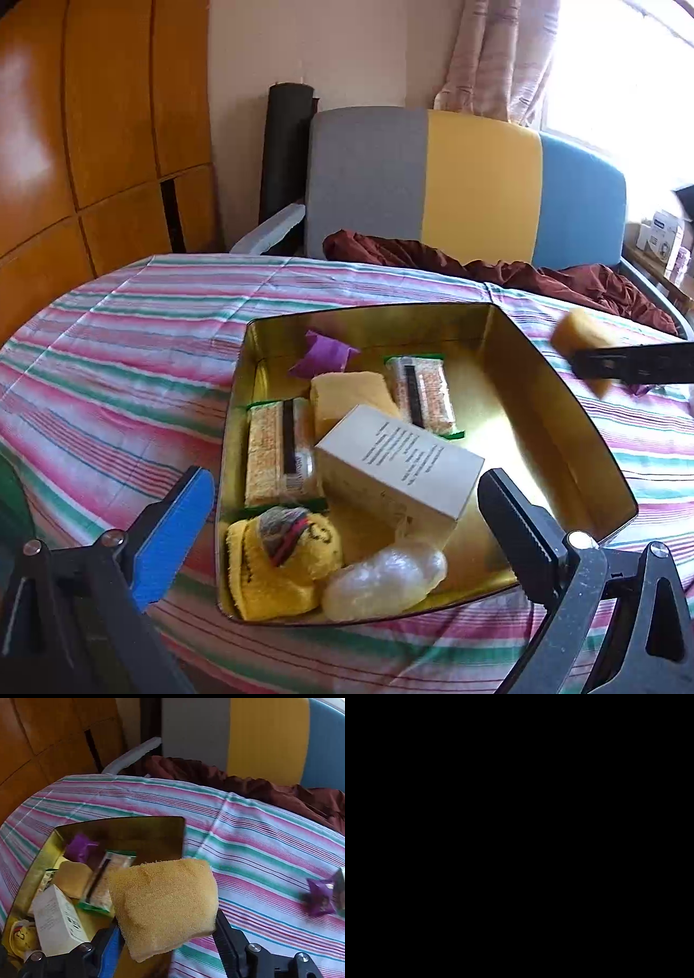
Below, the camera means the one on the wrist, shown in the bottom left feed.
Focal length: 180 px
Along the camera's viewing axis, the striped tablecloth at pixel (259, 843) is 28 cm out.
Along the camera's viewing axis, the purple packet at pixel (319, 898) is 18 cm out.
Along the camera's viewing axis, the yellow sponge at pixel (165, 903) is 10 cm out.
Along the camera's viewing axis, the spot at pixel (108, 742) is 112 cm out.
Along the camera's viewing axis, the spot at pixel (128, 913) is 9 cm out.
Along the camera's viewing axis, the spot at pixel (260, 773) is 76 cm out.
